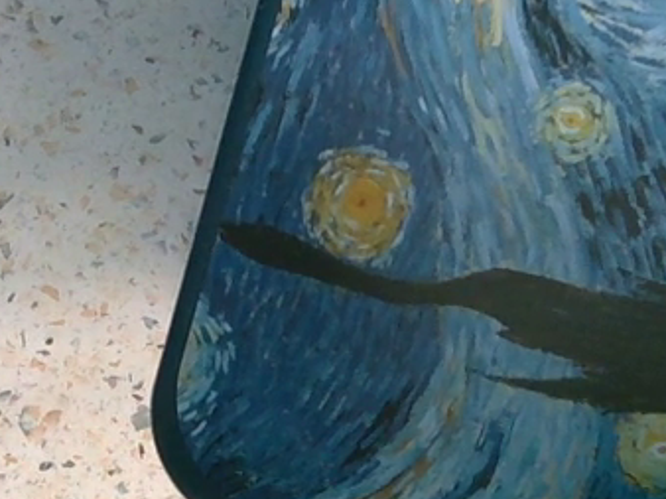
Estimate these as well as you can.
The depth of the spot at column 406, row 478 is 3.6 inches.
The depth of the spot at column 337, row 283 is 3.6 inches.
The depth of the spot at column 629, row 300 is 3.7 inches.
The depth of the spot at column 450, row 4 is 3.6 inches.
The depth of the spot at column 282, row 10 is 3.6 inches.
The depth of the spot at column 599, row 427 is 3.7 inches.
Along the camera's viewing axis, the spot at column 332, row 152 is 3.6 inches out.
